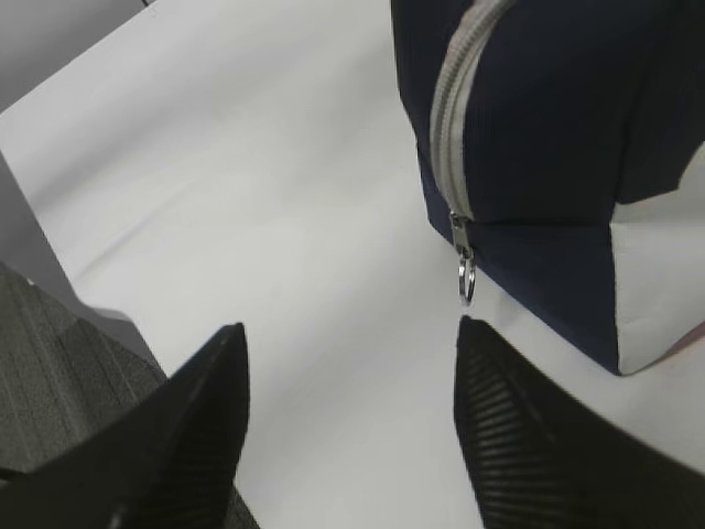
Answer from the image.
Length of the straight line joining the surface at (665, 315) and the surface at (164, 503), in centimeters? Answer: 21.8 centimeters
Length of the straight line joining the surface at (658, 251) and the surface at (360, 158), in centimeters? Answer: 25.7 centimeters
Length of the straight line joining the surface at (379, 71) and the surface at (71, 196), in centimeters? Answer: 32.2 centimeters
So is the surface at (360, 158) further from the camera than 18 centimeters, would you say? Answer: Yes
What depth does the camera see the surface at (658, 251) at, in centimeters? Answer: 20.2 centimeters
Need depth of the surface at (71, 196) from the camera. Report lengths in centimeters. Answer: 53.3 centimeters
